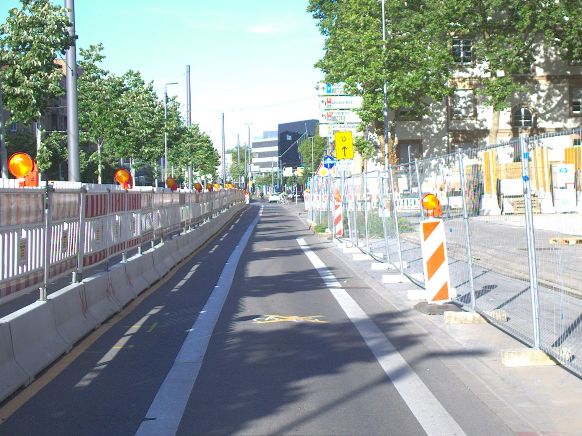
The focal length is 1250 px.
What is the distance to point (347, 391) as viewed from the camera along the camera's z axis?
9825 mm

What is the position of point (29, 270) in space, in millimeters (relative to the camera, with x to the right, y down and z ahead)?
(-2192, 435, 10424)

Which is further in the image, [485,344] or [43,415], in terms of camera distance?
[485,344]

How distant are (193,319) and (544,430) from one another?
740cm

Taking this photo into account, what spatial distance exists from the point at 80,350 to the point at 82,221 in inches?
71.5

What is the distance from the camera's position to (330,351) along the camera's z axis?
12.2 m

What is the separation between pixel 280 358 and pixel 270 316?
4016mm

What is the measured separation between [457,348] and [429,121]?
6463 centimetres

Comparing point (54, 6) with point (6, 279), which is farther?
point (54, 6)

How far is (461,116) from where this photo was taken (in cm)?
7641

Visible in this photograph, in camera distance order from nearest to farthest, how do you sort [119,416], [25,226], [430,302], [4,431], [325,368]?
[4,431]
[119,416]
[25,226]
[325,368]
[430,302]

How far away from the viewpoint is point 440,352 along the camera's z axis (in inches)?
480

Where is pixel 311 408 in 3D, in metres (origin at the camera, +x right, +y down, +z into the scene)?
(0.15, 1.38, 9.05)

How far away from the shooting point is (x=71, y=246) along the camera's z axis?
12.5 metres

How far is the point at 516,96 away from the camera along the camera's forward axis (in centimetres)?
6951

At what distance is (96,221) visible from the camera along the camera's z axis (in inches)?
553

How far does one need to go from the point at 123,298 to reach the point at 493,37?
207 feet

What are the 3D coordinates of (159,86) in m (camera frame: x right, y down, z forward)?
(-5.04, -5.00, 47.69)

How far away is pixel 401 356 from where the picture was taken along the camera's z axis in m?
11.9

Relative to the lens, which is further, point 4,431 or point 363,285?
point 363,285

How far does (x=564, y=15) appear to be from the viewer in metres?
62.3

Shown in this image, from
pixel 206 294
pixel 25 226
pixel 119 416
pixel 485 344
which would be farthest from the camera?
pixel 206 294

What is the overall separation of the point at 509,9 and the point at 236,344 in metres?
57.4
